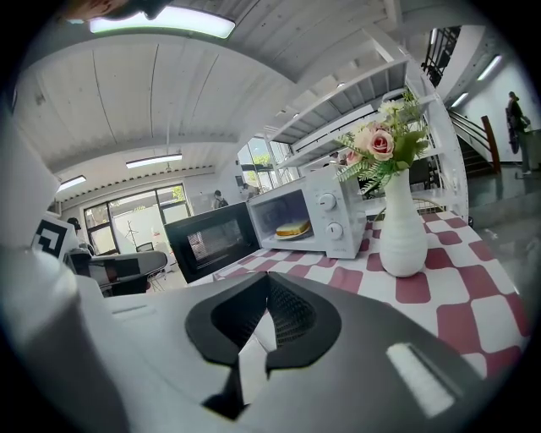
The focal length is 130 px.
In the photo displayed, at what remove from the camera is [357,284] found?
21.0 cm

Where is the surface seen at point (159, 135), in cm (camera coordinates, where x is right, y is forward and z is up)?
(-212.9, 182.5, 147.4)

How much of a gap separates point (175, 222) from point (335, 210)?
51.4cm

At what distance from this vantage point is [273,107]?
2.039m

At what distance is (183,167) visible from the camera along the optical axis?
3.506 metres

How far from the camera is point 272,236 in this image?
2.011 ft

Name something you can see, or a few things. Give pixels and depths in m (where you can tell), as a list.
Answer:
- food [291,230]: 0.483 m
- microwave [314,215]

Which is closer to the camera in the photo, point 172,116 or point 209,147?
point 172,116

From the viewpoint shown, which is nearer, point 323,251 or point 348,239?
point 348,239

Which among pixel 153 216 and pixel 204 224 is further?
pixel 153 216

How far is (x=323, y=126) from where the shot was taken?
1612 millimetres

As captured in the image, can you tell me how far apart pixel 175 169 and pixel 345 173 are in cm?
462.8

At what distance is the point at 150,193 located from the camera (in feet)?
10.316

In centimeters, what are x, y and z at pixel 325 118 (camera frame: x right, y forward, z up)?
(76.6, 141.3, 123.7)

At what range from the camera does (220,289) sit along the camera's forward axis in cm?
7.2

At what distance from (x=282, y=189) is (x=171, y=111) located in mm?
2468

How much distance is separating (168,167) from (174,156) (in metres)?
1.261

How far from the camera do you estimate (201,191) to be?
154.92 inches
